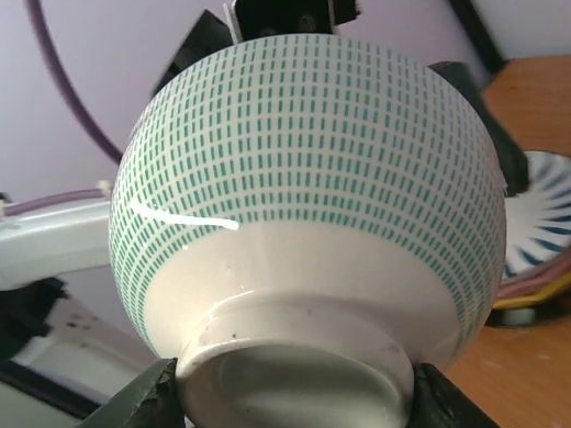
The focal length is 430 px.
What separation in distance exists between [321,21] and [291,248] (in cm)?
14.6

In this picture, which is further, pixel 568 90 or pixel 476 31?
pixel 476 31

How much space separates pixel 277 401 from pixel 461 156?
0.066m

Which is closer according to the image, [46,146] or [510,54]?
[46,146]

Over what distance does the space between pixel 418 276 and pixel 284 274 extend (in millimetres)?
27

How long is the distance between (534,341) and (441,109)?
17.05 inches

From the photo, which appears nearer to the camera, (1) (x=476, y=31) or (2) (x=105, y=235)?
(2) (x=105, y=235)

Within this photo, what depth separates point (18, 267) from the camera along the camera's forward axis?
346 millimetres

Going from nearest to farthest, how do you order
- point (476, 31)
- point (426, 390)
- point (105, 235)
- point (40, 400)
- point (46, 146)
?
point (426, 390) < point (105, 235) < point (46, 146) < point (40, 400) < point (476, 31)

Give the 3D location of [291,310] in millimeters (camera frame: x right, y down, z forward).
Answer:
(1, 17, 78)

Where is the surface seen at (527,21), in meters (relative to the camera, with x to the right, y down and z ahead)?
(0.411, -0.327, 0.732)

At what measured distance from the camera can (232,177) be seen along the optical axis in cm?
8.1

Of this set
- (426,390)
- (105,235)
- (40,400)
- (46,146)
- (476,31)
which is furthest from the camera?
(476,31)

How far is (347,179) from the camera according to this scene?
0.262 feet

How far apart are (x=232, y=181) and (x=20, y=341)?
0.394 metres

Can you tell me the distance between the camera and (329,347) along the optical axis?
0.242 feet

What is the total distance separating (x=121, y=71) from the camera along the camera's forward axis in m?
0.645

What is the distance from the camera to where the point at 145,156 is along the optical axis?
92mm

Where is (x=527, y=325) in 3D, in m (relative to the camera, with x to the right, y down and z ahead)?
(0.245, 0.113, 0.425)

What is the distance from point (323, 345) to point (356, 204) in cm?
2.6

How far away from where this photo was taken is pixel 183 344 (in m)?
0.093

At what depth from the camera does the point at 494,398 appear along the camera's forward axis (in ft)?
1.371

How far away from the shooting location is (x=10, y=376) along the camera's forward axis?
2.231 feet
